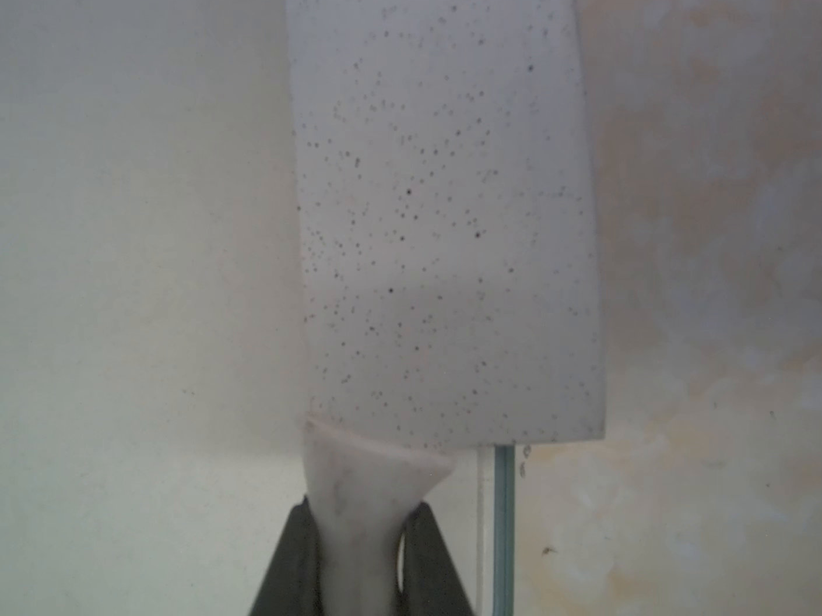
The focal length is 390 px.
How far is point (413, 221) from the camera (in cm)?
9.5
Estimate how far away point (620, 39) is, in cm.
14.8
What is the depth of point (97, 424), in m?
0.141
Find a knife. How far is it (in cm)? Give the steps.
Position in the image: (444, 189)
Edges: (302, 267), (596, 254)
Size in the image = √((596 - 302)² + (267 - 254)²) = 294 px
Physical size ≈ 7.2 cm
Depth = focal length · physical size / size in the image = 390 · 7.2 / 294 = 9.6 cm
